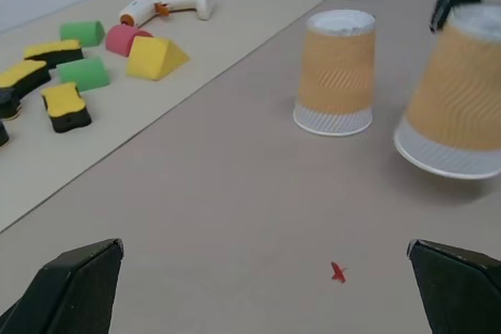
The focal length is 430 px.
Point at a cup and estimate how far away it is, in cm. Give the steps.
Pixel: (335, 88)
Endpoints: (331, 135), (340, 9)
Span in the image = √((340 - 331)² + (135 - 9)²) = 126 px
Real span ≈ 9.9 cm
Distance = focal length · real span / span in the image = 430 · 9.9 / 126 = 33.8 cm
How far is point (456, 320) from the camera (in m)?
0.083
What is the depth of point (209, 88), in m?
0.442
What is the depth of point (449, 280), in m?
0.085
